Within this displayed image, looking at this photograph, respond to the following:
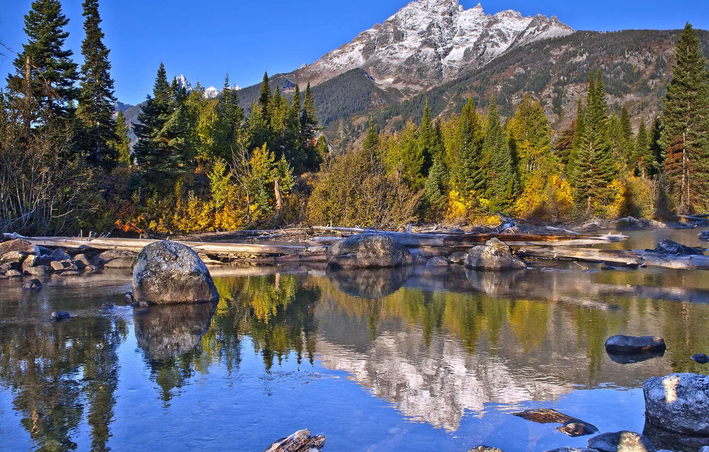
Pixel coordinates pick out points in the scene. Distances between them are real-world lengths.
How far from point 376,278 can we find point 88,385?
10.8 meters

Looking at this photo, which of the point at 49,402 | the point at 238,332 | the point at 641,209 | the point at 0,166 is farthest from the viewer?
the point at 641,209

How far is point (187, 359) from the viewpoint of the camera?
7035 millimetres

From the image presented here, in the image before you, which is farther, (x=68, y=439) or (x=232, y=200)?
(x=232, y=200)

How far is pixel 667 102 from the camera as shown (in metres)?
53.4

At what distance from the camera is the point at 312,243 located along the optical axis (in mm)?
21281

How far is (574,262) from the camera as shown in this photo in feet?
64.2

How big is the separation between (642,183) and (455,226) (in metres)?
27.8

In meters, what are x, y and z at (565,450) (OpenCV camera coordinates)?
(1.80, 1.92, 4.04)

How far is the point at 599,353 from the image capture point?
7.28 meters

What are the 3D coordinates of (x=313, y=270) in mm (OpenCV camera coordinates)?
(-1551, 1713, 18000)

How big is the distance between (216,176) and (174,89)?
19093 mm

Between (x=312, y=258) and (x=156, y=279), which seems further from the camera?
(x=312, y=258)

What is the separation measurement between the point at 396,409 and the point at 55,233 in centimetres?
2143

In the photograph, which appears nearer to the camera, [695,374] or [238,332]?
[695,374]

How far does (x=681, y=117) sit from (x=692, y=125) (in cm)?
141

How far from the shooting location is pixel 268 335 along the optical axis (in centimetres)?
848

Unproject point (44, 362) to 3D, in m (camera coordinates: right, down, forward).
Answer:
(-4.43, 1.96, 6.75)

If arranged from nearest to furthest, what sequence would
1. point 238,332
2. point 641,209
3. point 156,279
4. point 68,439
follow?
1. point 68,439
2. point 238,332
3. point 156,279
4. point 641,209

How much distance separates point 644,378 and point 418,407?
317 centimetres

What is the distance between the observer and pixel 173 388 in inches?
232

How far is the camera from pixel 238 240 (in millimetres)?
24781

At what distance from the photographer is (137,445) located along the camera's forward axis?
4457mm
